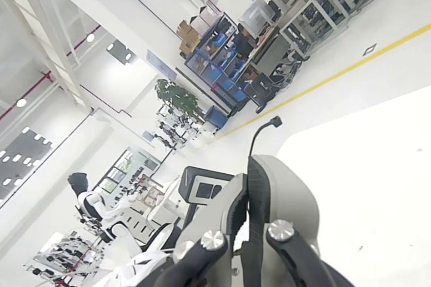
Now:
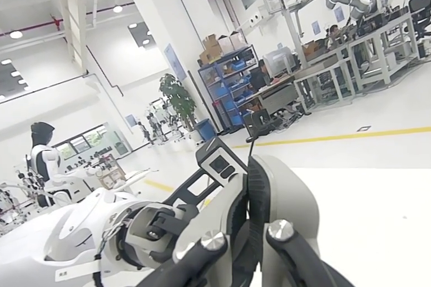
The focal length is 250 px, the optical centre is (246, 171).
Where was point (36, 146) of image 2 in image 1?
[80, 194]
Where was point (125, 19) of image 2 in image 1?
[101, 44]
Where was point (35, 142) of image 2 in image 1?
[77, 192]
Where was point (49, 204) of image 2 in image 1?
[112, 238]
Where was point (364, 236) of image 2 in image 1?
[379, 183]
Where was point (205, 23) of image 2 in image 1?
[171, 12]
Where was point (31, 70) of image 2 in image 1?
[48, 128]
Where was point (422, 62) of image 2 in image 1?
out of view
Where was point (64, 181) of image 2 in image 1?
[114, 215]
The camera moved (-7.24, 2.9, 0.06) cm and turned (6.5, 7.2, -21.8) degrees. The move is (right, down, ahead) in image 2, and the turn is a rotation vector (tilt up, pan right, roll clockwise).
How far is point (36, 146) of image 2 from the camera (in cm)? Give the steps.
Same point in image 1: (80, 194)
Lens distortion: small
Corrected for the turn = (80, 194) rotated by (-6.5, -7.2, 21.8) degrees = (29, 149)
Shift in x = 29 - 36 = -7 px, too small to triangulate
Depth by eye ≈ 241.2 cm
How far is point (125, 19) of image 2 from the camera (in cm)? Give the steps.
Same point in image 1: (101, 44)
Lens distortion: small
Corrected for the turn = (101, 44) rotated by (-6.5, -7.2, 21.8) degrees = (122, 20)
Shift in x = 122 - 125 = -3 px, too small to triangulate
Depth by eye ≈ 665.0 cm
